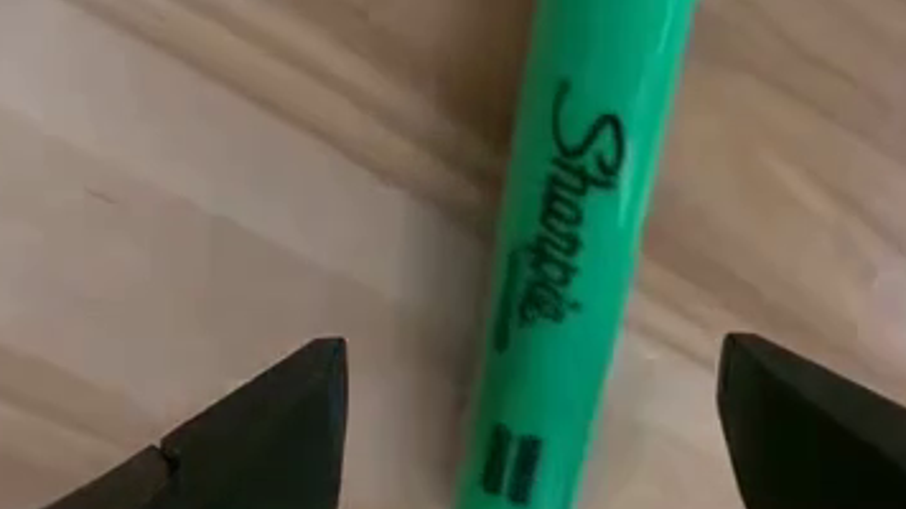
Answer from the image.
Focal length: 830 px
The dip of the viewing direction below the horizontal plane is 64 degrees.
